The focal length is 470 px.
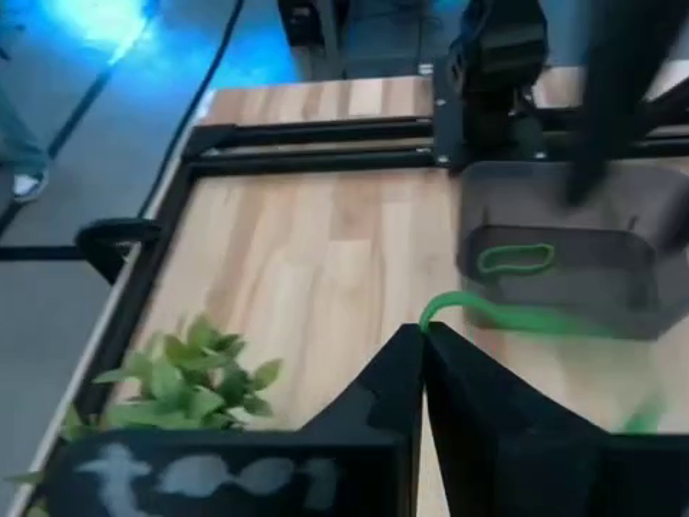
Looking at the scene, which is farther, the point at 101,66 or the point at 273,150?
the point at 101,66

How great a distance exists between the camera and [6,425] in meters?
1.427

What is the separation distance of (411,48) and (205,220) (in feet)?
5.514

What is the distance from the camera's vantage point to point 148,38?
2867 mm

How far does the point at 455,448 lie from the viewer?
0.078 meters

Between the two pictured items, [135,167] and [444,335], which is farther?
[135,167]

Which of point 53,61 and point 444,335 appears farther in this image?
point 53,61

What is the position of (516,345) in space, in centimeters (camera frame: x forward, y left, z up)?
(40.0, -15.3, -7.7)

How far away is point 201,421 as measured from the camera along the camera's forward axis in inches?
9.98

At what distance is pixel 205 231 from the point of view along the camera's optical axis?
551 mm

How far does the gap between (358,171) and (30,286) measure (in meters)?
1.657

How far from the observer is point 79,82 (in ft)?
8.702

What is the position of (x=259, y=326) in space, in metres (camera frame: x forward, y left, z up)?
(0.461, 0.082, -0.066)

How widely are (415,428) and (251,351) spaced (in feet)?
1.321

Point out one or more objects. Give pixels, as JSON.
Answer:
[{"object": "green band", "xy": [514, 259]}]

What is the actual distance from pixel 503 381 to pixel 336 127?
1.840 feet

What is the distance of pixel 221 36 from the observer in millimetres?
2745

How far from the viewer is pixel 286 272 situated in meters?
0.495
